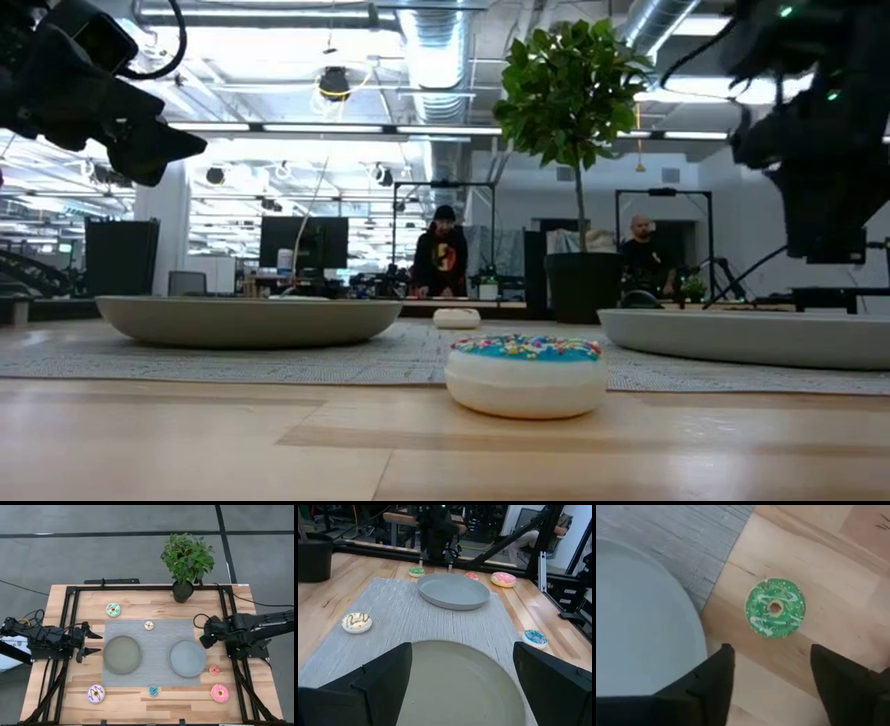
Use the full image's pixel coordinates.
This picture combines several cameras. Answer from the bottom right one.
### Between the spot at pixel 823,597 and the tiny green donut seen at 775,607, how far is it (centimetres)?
4.6

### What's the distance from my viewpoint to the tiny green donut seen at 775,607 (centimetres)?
16.1

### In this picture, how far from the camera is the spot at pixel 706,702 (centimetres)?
6.3

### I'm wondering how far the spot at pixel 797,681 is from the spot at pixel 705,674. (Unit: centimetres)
13.4

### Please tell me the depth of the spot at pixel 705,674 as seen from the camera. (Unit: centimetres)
7.3

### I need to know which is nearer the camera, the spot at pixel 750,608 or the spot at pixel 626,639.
spot at pixel 750,608

